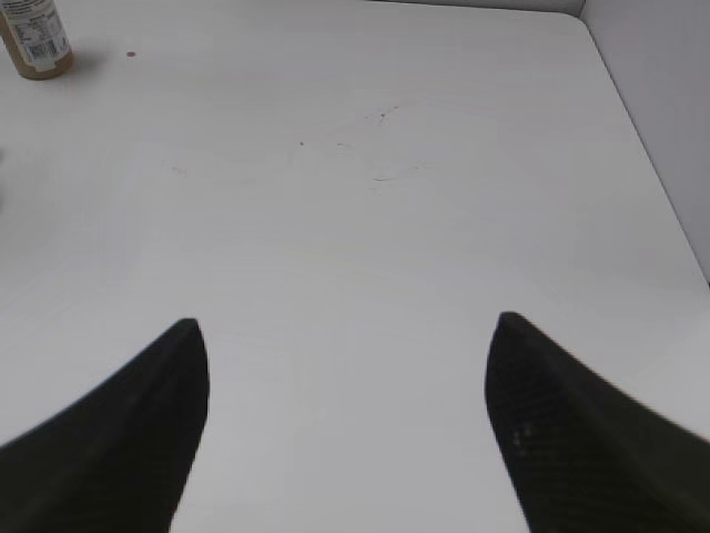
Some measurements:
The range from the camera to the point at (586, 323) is 37.6cm.
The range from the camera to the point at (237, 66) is 53.9cm.
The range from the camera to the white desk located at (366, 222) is 42.1cm.
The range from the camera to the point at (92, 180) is 43.2cm.
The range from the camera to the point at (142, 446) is 8.6cm.
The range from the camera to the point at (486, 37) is 59.9cm.
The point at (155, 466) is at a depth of 9.1cm.
